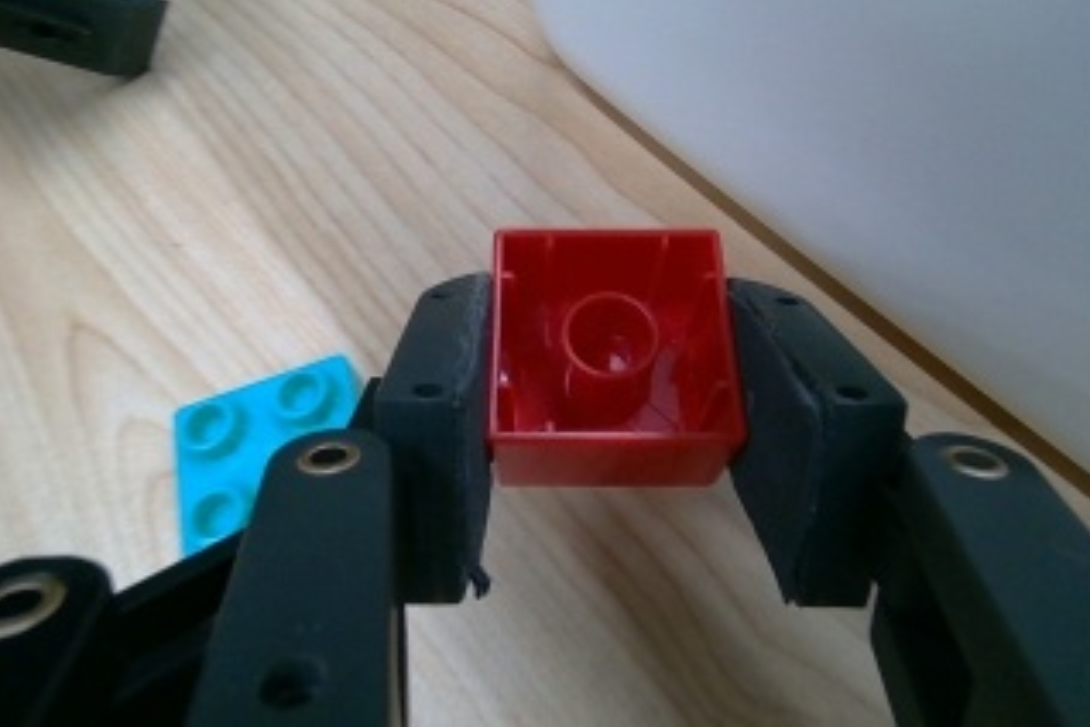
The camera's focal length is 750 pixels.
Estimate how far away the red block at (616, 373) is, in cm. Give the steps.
Actual span ≈ 3.5 cm
Edge pixels: (616, 231), (616, 485)
Span in pixels = 485 − 231 = 254 px
Distance = focal length × actual span ÷ span in pixels = 750 × 3.5 ÷ 254 = 10.3 cm
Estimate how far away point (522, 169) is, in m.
0.174
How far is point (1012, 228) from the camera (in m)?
0.098
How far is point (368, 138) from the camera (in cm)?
18.5
